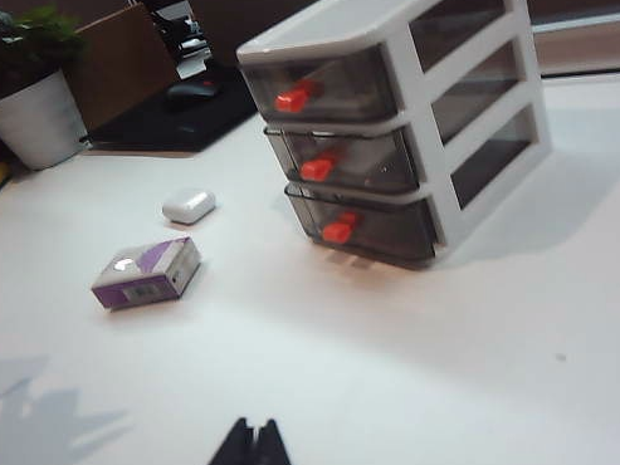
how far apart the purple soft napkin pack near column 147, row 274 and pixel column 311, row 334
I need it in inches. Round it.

6 inches

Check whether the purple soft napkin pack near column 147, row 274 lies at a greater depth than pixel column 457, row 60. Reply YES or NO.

YES

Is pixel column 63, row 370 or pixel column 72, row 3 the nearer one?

pixel column 63, row 370

